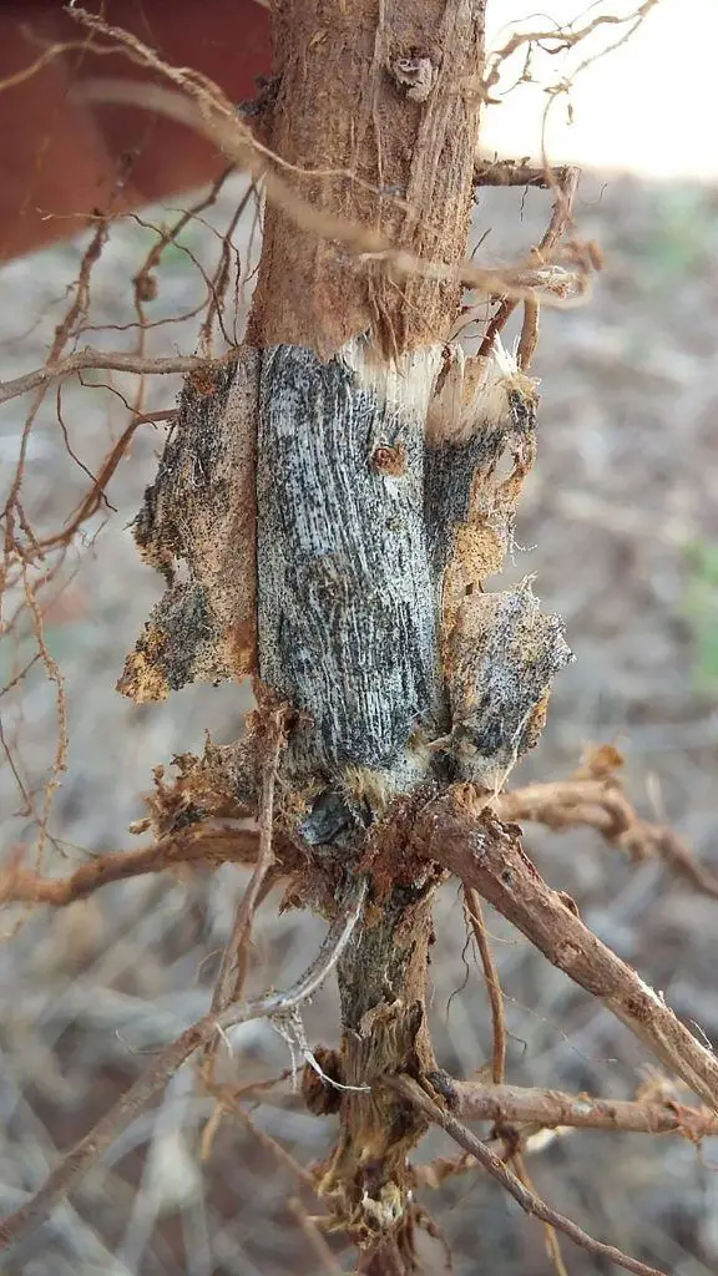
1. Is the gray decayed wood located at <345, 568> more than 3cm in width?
No.
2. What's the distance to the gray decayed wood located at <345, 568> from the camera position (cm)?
~13.3cm.
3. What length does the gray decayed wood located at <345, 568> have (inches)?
~1.5in.
